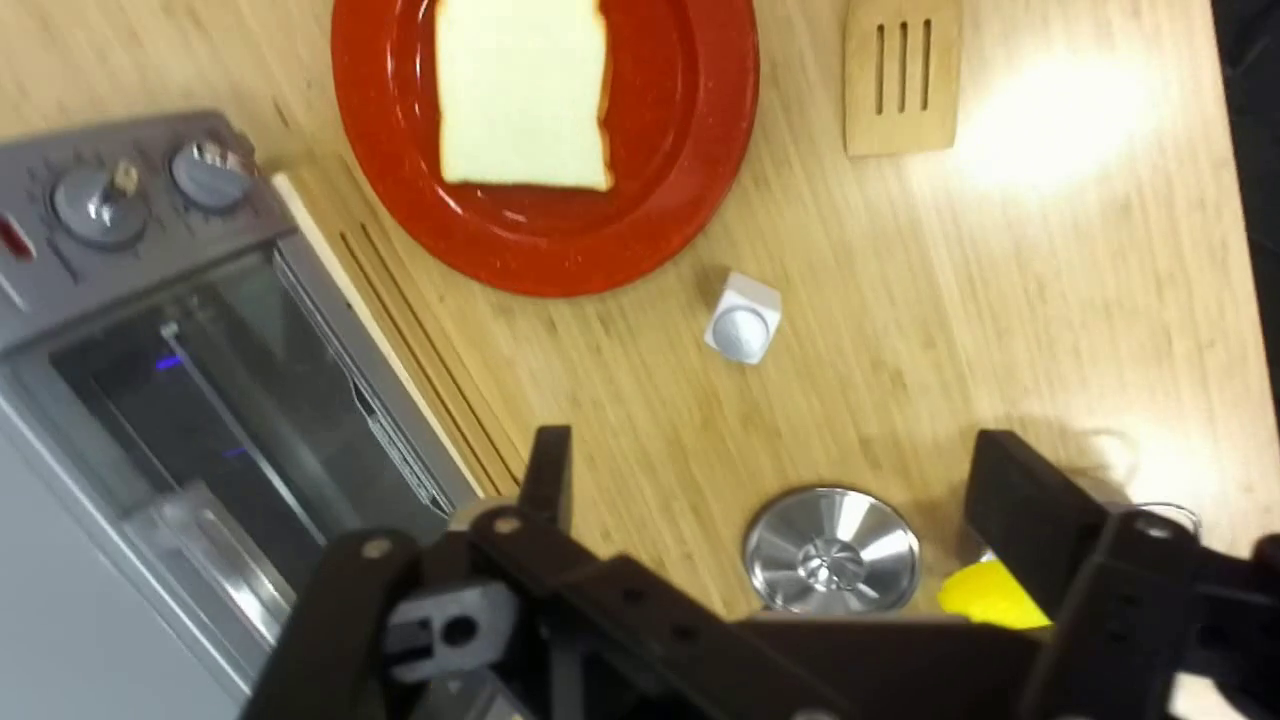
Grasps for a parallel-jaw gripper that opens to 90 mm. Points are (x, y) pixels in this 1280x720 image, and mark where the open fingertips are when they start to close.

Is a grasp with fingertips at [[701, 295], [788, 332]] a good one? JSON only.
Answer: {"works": true}

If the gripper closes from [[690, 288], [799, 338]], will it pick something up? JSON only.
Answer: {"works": true}

